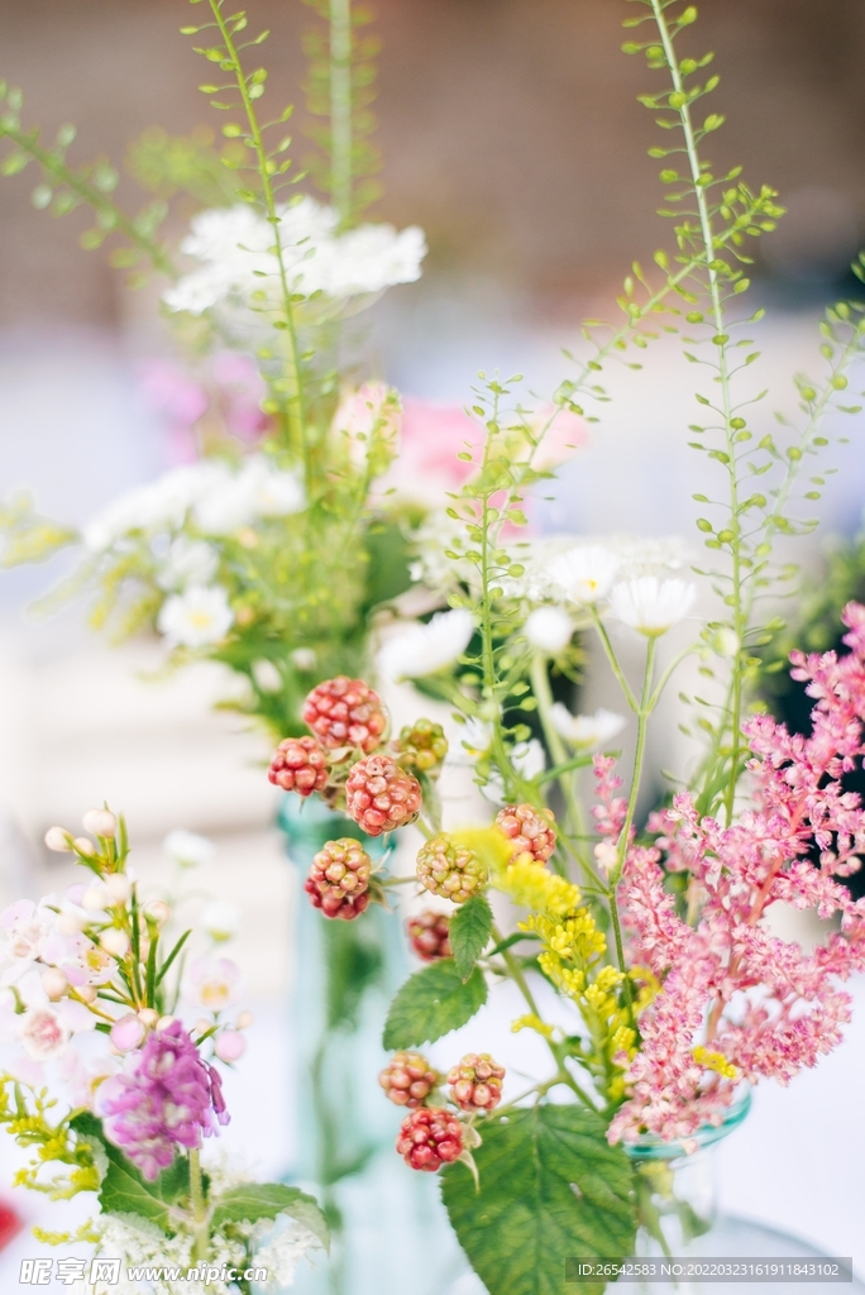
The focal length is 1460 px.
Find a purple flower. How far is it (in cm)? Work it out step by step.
Location: (162, 1100)
Opposite edges: (133, 1164), (191, 1038)
Size in pixels = sqrt((191 - 133)^2 + (1164 - 1038)^2) = 139 px
Real size: about 2.5 cm
Distance = focal length * real size / size in pixels = 1460 * 2.5 / 139 = 26.3 cm
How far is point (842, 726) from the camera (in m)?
0.272
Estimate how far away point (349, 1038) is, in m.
0.383
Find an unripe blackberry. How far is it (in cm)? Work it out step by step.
Location: (339, 879)
Opposite edges: (335, 916), (344, 837)
Size in pixels = sqrt((344 - 335)^2 + (916 - 837)^2) = 80 px
Real size: about 1.5 cm
Distance = focal length * real size / size in pixels = 1460 * 1.5 / 80 = 27.4 cm
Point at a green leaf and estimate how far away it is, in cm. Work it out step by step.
Location: (271, 1207)
Opposite edges: (218, 1200), (324, 1217)
Size in pixels = sqrt((324 - 218)^2 + (1217 - 1200)^2) = 107 px
Real size: about 2.1 cm
Distance = focal length * real size / size in pixels = 1460 * 2.1 / 107 = 28.7 cm
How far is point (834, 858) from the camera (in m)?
0.274
